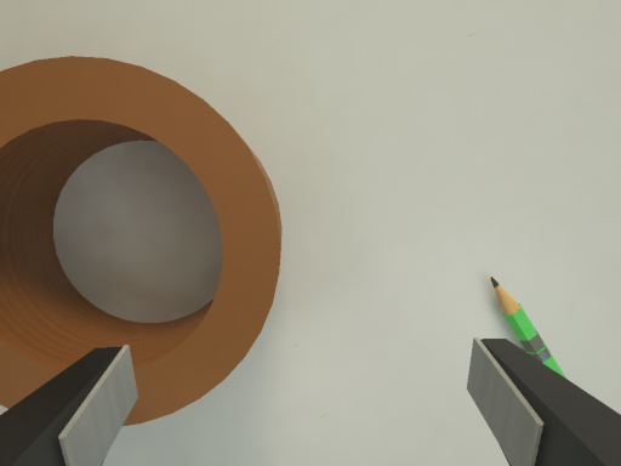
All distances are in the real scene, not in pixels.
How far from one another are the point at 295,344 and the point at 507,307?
0.093 m

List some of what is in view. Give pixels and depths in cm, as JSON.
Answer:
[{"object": "pencil", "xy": [524, 328], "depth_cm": 17.0}]

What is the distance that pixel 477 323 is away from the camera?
177 mm

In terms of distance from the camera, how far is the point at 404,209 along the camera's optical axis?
6.68 inches

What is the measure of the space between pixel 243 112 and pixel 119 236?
0.236 feet

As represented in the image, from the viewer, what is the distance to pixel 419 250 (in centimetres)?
17.2

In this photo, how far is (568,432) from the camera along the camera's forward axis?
0.071 m

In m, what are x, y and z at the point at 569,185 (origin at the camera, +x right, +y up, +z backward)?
(0.113, 0.021, -0.173)

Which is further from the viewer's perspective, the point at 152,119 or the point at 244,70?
the point at 244,70

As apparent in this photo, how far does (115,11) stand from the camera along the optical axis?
15.4cm

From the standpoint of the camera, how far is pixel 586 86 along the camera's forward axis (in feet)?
0.553

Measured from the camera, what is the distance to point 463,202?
0.171m

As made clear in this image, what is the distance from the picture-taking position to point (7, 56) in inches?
6.05

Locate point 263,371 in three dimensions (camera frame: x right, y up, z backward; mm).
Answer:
(-20, -61, -173)

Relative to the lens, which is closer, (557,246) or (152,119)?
(152,119)

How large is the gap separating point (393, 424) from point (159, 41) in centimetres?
19.0

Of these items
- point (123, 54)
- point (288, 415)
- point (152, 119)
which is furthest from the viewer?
point (288, 415)

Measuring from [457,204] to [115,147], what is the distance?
0.472ft
